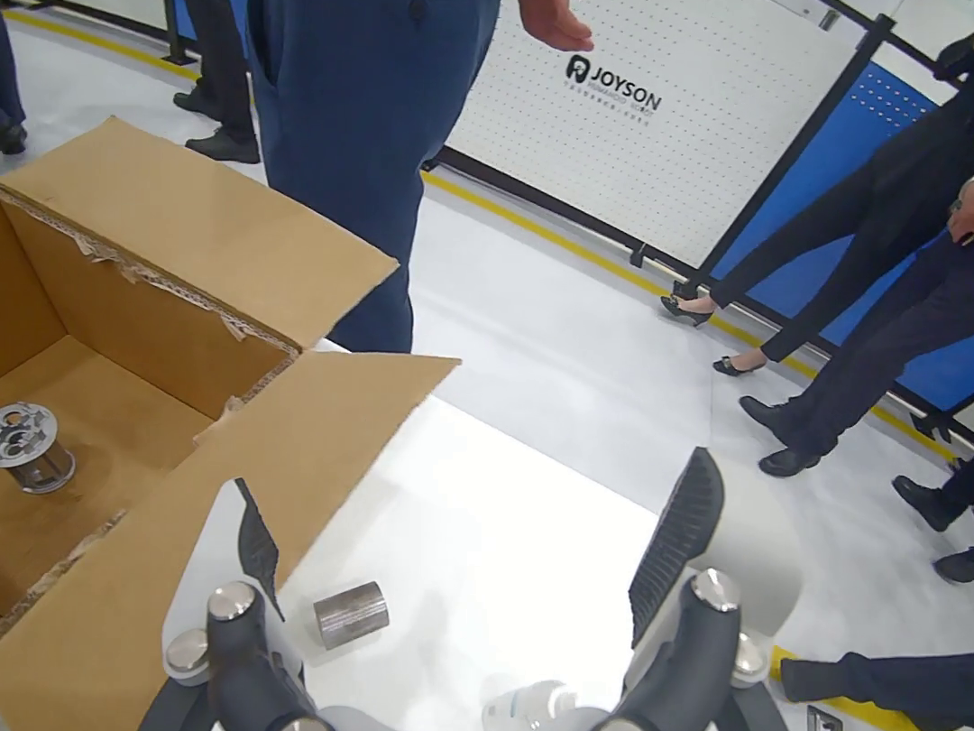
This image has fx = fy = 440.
1. In comparison with the small metal cylinder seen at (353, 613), is the brown cardboard box seen at (129, 285) positioned left or right in the photo?
left
2. The gripper's maximum opening is 30 mm. Is the small metal cylinder narrow enough to go between the fingers? True or false?
false
3. In the image, to move the small metal cylinder to the brown cardboard box seen at (129, 285), is the direction down or up?
up
